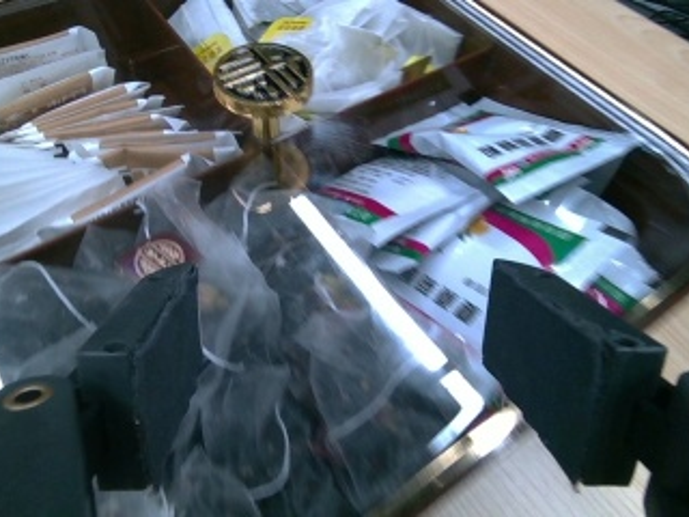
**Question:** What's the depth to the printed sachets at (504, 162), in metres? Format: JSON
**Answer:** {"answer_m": 0.179}

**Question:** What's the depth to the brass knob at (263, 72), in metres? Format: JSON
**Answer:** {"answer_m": 0.149}

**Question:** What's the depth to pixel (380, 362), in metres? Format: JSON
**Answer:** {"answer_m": 0.133}

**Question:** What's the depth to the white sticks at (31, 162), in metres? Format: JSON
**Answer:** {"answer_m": 0.158}

